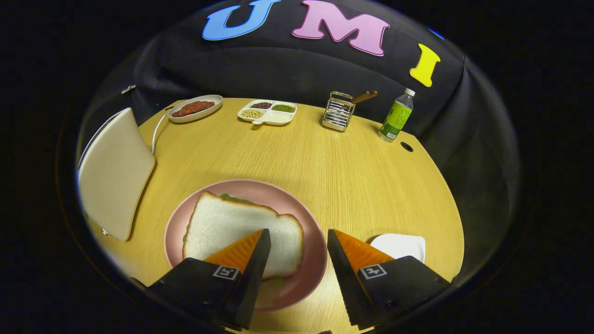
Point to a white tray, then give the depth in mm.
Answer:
[401, 245], 182 mm

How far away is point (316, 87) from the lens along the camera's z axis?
485 millimetres

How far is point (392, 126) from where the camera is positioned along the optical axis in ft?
1.229

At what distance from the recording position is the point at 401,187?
284 millimetres

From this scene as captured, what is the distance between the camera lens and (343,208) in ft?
0.756

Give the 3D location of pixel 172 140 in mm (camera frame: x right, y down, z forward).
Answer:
(-321, -94, 270)

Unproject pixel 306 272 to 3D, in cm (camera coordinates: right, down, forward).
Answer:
(0.7, 12.8, 13.7)

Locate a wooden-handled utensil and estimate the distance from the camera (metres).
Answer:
(365, 96), 0.275 metres

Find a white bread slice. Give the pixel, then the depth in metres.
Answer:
(232, 227), 0.147 metres

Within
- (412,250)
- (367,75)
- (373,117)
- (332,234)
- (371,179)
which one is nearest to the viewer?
(332,234)

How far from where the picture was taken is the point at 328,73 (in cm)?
43.3

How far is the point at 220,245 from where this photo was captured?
12.8 centimetres

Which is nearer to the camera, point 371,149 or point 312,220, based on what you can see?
point 312,220

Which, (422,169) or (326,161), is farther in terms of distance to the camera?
(422,169)

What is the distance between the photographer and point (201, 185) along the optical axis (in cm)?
21.1

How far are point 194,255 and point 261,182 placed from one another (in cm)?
13.9

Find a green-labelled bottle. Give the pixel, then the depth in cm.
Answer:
(397, 116), 34.5 cm

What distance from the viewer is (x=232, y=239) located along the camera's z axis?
137 millimetres

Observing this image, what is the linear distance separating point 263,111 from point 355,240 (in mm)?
404

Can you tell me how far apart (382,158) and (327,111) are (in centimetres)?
20.2

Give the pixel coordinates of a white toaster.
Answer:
[114,174]

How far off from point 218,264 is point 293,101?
610 mm

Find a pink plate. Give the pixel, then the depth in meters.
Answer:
[306, 232], 0.173 meters
